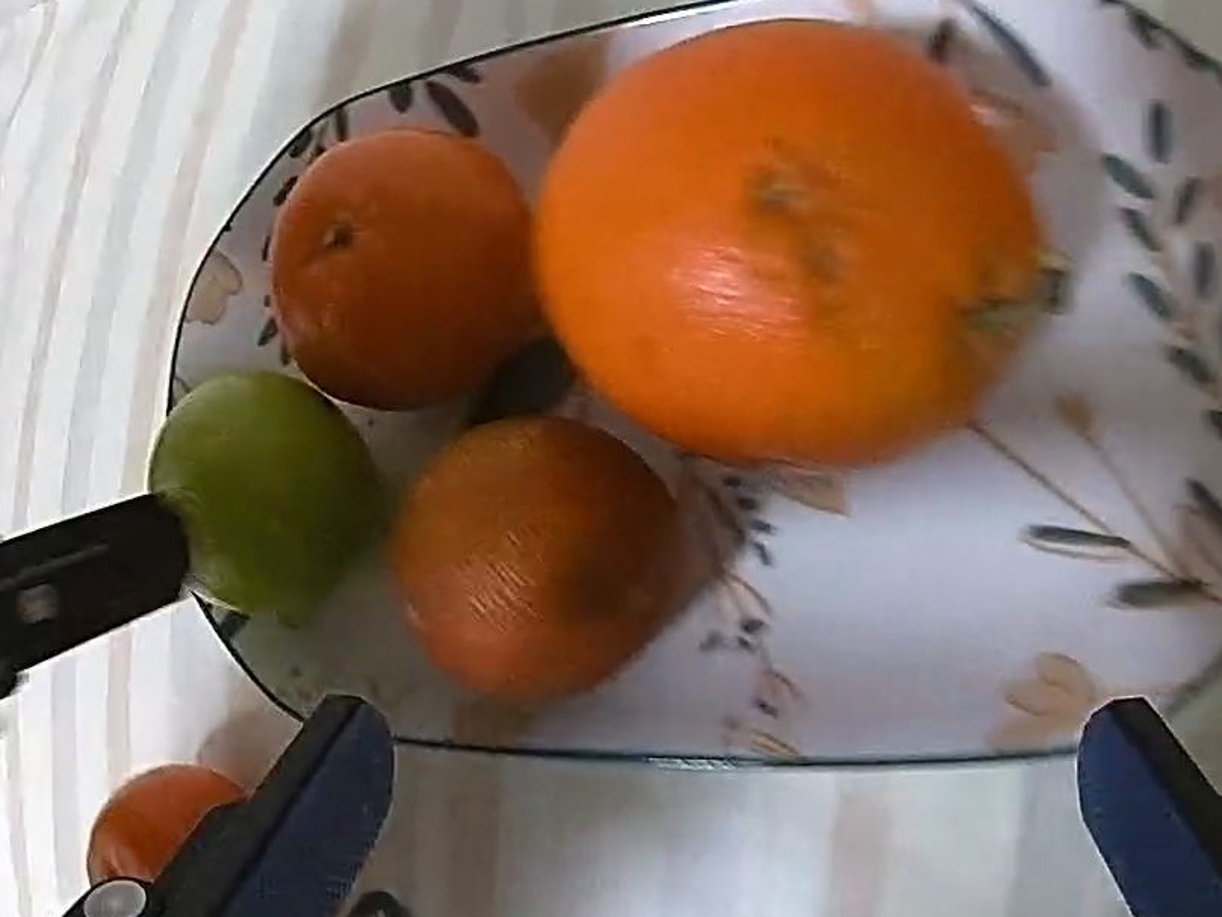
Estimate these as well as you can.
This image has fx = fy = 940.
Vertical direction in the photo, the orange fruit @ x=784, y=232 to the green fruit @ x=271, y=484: down.
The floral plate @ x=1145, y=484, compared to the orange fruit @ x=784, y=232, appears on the right side in the image.
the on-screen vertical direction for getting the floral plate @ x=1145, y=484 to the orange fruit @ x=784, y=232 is up
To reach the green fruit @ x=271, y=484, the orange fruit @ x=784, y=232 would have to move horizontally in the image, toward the left.
